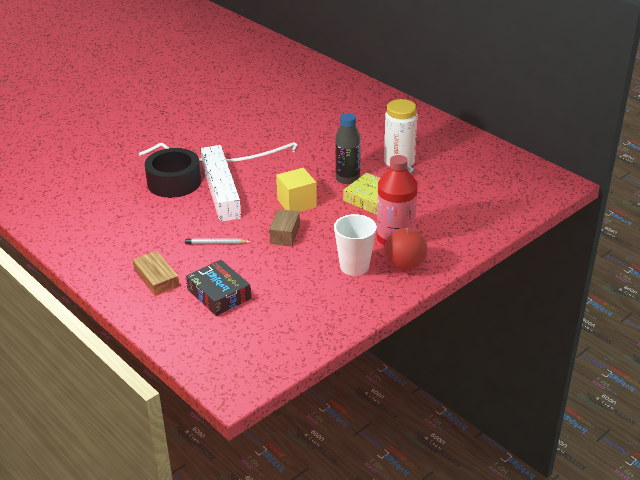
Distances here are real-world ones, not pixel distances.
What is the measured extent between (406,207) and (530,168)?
38.1 centimetres

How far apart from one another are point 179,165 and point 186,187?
0.083 metres

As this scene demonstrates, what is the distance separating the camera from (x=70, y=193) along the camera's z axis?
1.874m

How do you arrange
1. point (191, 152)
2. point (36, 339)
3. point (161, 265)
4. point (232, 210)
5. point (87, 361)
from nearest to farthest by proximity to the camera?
1. point (87, 361)
2. point (36, 339)
3. point (161, 265)
4. point (232, 210)
5. point (191, 152)

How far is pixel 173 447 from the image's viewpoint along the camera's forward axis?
247.5cm

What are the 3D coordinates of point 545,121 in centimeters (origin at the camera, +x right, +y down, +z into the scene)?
(44.5, -23.4, 191.3)

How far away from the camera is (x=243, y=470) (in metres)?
2.412

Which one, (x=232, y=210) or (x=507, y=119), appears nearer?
(x=232, y=210)

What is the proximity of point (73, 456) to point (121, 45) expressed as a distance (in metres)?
1.167

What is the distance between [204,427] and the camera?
252.8 cm

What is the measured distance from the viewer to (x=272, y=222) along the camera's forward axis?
5.688 feet

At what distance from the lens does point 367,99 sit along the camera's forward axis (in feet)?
7.103

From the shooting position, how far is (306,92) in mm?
2194

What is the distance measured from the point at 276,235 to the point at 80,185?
44.0 centimetres

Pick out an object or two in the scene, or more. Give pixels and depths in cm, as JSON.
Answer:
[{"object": "cup", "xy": [354, 243], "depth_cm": 160.8}]

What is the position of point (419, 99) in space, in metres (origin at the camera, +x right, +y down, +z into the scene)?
(0.222, -0.313, 2.159)

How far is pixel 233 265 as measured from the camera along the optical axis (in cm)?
168.8

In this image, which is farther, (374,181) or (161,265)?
(374,181)
